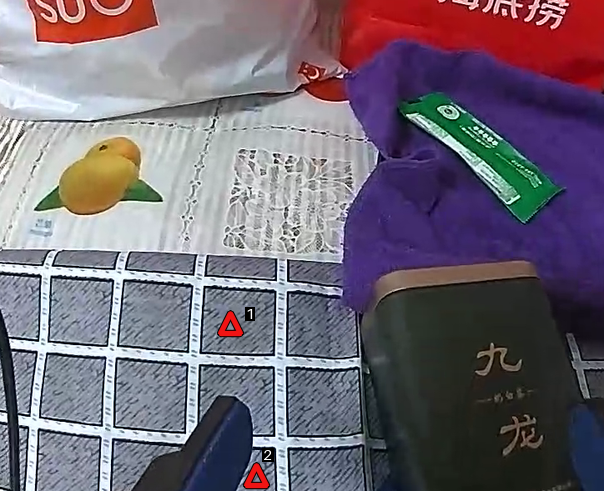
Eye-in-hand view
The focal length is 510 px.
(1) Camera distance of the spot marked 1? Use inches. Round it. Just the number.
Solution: 10
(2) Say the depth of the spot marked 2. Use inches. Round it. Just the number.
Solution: 9
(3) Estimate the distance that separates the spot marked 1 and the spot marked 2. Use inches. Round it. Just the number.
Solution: 3
